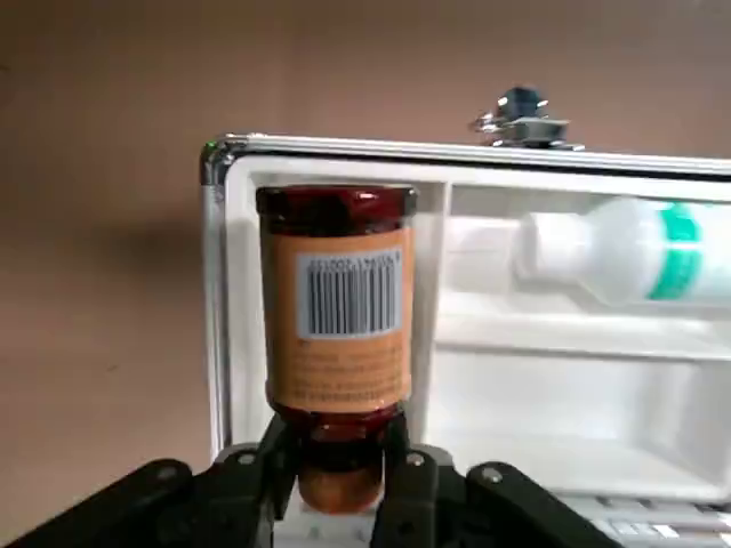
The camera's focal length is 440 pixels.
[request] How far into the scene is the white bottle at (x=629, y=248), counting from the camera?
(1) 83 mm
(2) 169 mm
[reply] (2) 169 mm
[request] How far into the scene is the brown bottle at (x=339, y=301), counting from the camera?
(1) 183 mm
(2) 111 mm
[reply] (2) 111 mm
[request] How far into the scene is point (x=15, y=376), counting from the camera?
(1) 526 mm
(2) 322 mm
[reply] (2) 322 mm
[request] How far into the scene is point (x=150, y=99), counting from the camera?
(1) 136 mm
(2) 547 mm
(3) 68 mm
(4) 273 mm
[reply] (4) 273 mm
